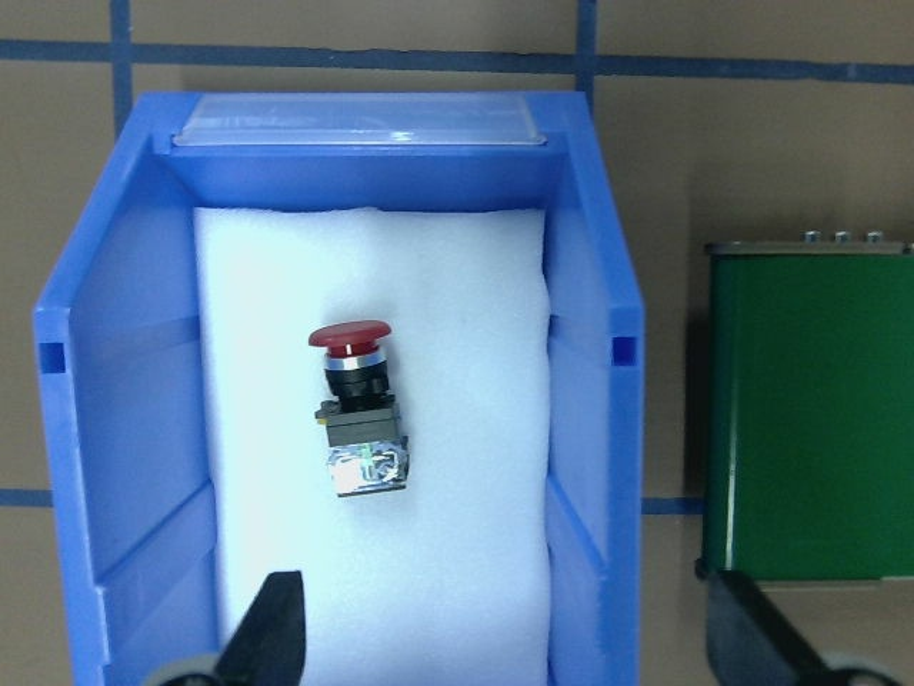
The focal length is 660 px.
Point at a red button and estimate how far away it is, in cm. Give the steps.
Location: (347, 339)
Edge pixels: (310, 344), (385, 334)
Apparent size = sqrt((385 - 310)^2 + (344 - 334)^2) = 76 px
Real size: about 3.4 cm
Depth = focal length * real size / apparent size = 660 * 3.4 / 76 = 29.5 cm
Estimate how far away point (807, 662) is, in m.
0.110
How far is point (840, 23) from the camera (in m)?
0.347
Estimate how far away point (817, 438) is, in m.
0.301
